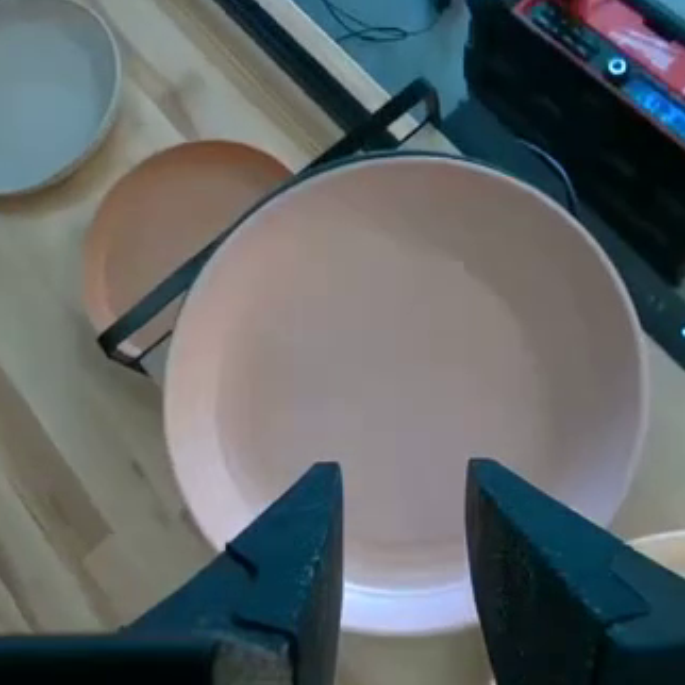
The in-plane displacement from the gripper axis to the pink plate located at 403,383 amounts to 1.6 cm to the right and 5.5 cm down.
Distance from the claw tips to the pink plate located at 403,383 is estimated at 19.2 cm.
